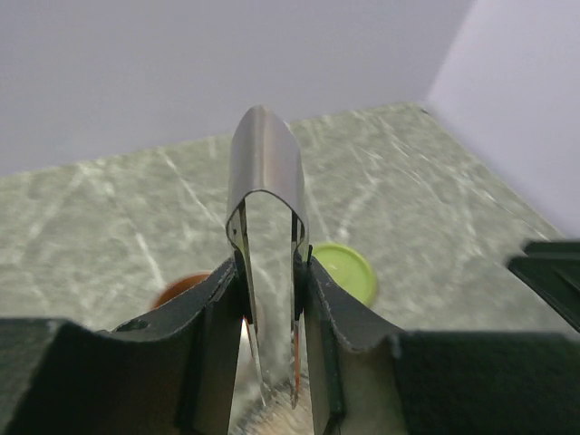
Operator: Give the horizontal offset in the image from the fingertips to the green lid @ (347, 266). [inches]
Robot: 3.3 inches right, roughly.
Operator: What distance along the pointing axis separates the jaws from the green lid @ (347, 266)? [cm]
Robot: 17.7 centimeters or so.
